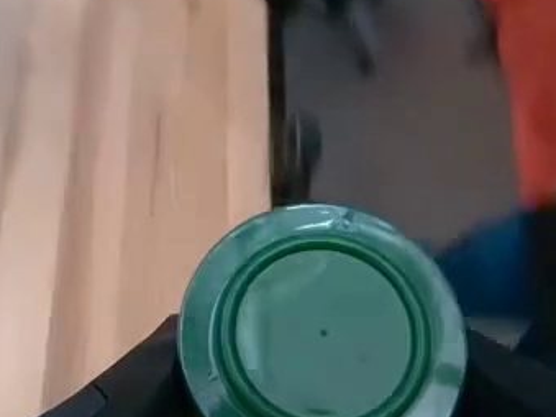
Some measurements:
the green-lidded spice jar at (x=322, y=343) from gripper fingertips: 3.0 cm
